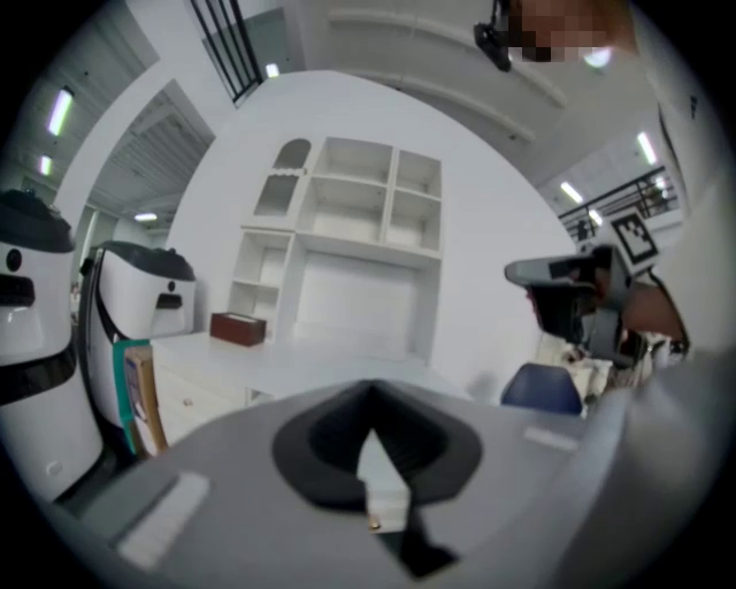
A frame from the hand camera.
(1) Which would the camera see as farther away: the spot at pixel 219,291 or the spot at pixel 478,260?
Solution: My answer is the spot at pixel 478,260.
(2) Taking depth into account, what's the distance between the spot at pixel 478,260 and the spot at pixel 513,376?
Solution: roughly 74.1 cm
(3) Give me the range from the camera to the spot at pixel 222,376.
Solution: 32.0 cm from the camera.
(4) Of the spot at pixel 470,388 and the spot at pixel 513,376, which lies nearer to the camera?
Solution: The spot at pixel 513,376 is the nearer one.
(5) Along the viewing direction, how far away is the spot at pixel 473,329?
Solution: It's 100.3 cm away.
